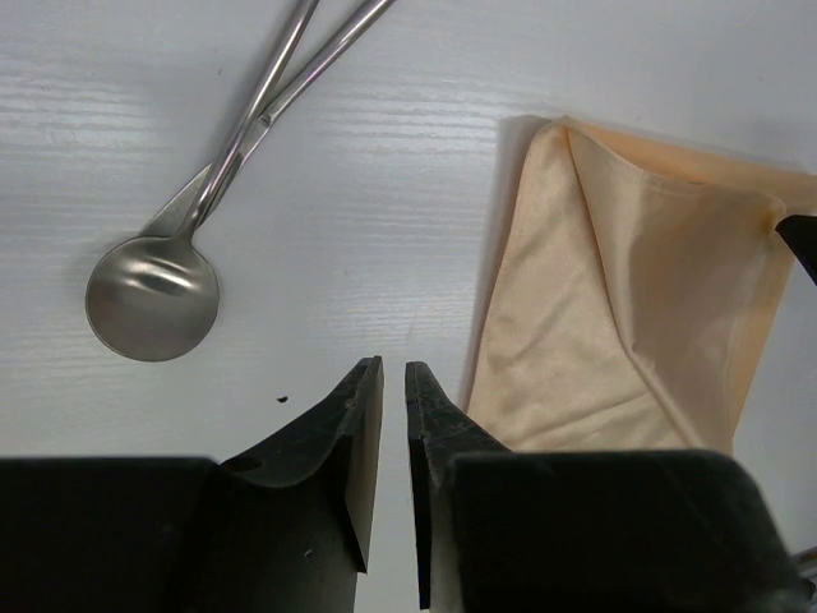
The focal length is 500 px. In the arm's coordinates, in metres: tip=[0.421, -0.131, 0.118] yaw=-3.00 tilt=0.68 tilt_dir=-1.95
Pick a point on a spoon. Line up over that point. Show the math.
Spoon: pixel (151, 299)
Going straight down, the gripper lands at: (319, 284)
Offset right in the image ≈ -0.072 m
Offset up in the image ≈ 0.005 m (measured in the arm's xy plane; from this camera angle, the point appears below the landing spot)
Image right, in the arm's axes = (cos(yaw), sin(yaw)) = (cos(-3.00), sin(-3.00)) = (-0.990, -0.141)
Image up, in the arm's axes = (-sin(yaw), cos(yaw)) = (0.141, -0.990)
Move = offset right × image right + offset up × image up = -0.072 × (-0.990, -0.141) + 0.005 × (0.141, -0.990) = (0.072, 0.005) m
New position = tip + move = (0.421, -0.131) + (0.072, 0.005) = (0.493, -0.126) m
Distance to move = √(0.072² + 0.005²) = 0.072 m
Lined up before the move (within 0.02 m)? 0.072 ≥ 0.02, so no
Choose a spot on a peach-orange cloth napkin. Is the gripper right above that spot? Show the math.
Peach-orange cloth napkin: pixel (645, 267)
Going straight down, the gripper lands at: (319, 284)
Offset right in the image ≈ 0.208 m
Offset up in the image ≈ -0.010 m (measured in the arm's xy plane; from this camera angle, the point appears above the landing spot)
Image right, in the arm's axes = (cos(yaw), sin(yaw)) = (cos(-3.00), sin(-3.00)) = (-0.990, -0.141)
Image up, in the arm's axes = (-sin(yaw), cos(yaw)) = (0.141, -0.990)
Move = offset right × image right + offset up × image up = 0.208 × (-0.990, -0.141) + (-0.010) × (0.141, -0.990) = (-0.207, -0.019) m
New position = tip + move = (0.421, -0.131) + (-0.207, -0.019) = (0.214, -0.150) m
Distance to move = √((-0.207)² + (-0.019)²) = 0.208 m
Lined up (within 0.02 m)? 0.208 ≥ 0.02, so no
